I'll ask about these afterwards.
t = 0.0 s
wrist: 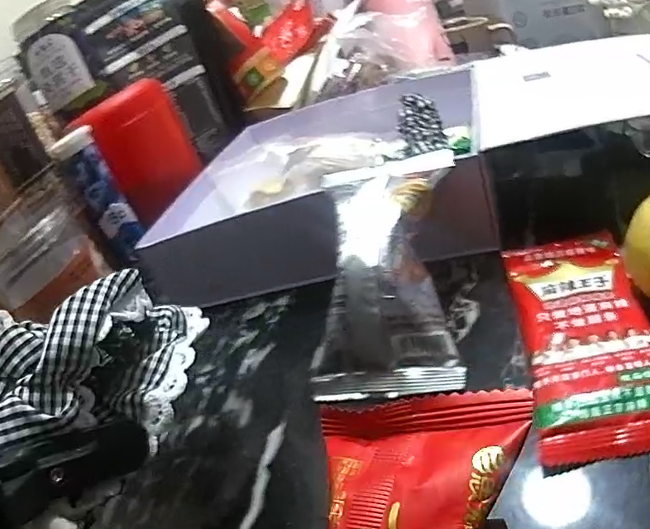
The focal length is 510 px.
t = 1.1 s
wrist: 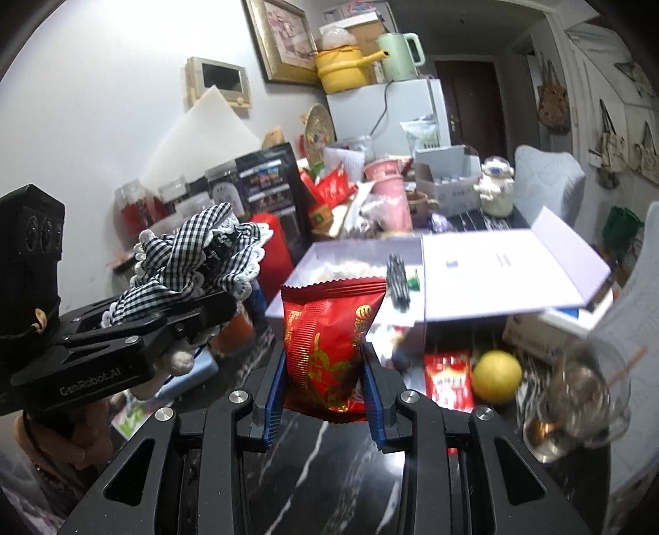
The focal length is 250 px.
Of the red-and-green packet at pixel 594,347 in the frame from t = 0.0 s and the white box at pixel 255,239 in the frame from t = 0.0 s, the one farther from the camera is the white box.
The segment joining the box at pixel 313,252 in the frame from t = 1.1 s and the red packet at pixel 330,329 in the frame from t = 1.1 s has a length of 0.43 m.
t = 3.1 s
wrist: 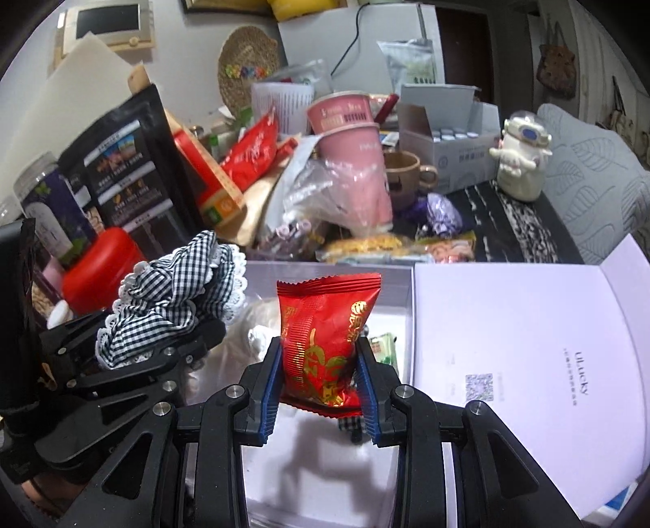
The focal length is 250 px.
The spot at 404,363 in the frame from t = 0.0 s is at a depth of 0.21 m.
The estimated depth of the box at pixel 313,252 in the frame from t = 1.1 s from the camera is 0.52 m.
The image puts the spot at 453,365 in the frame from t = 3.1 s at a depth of 0.14 m.
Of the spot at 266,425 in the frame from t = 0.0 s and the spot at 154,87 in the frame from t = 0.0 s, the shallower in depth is the spot at 266,425 in the frame from t = 0.0 s.
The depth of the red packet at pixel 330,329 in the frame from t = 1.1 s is 0.10 m.
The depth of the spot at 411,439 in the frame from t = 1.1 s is 0.06 m.
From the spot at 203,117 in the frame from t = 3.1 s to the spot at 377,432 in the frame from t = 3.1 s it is 0.68 m.
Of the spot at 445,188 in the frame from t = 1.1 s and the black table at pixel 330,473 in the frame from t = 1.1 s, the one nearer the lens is the black table at pixel 330,473 in the frame from t = 1.1 s.
